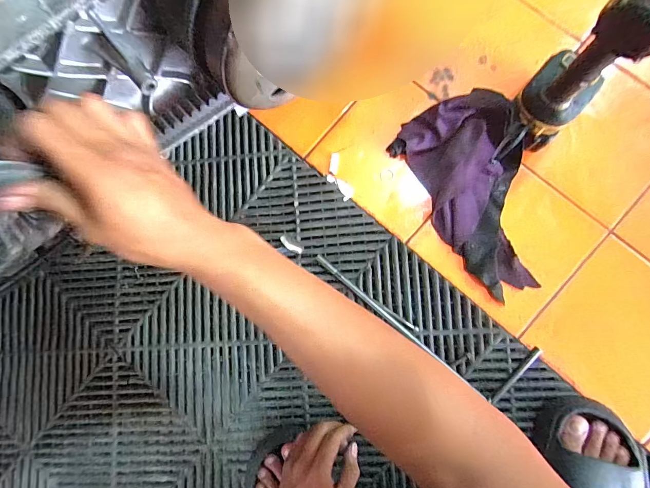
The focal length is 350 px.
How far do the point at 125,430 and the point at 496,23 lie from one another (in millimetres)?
825

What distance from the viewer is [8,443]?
53.8 centimetres

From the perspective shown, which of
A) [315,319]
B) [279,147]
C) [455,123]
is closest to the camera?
[315,319]

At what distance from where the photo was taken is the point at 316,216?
535 mm

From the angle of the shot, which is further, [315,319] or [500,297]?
[500,297]

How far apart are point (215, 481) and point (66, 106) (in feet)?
1.65

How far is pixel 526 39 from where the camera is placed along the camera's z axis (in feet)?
1.71

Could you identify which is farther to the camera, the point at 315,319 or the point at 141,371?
the point at 141,371

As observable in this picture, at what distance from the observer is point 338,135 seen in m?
0.54

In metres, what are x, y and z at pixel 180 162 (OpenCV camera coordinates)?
(-0.228, -0.130, 0.560)

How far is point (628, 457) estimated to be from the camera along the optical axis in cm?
42.4

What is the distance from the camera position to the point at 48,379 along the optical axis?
542 millimetres

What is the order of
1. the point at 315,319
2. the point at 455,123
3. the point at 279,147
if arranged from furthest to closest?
the point at 279,147
the point at 455,123
the point at 315,319

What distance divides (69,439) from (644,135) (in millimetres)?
945

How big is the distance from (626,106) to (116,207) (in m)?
0.65

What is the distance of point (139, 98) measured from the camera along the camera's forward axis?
33.7 cm

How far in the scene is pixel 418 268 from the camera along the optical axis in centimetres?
50.6

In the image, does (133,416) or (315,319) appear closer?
(315,319)

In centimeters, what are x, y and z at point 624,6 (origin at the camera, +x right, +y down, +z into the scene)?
(23.8, -18.8, 28.1)

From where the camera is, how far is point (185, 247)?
0.815 ft

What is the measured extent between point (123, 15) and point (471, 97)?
16.07 inches

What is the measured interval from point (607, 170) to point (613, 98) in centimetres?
10.6

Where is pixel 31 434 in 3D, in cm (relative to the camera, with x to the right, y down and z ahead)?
(-44.1, 28.7, 53.1)
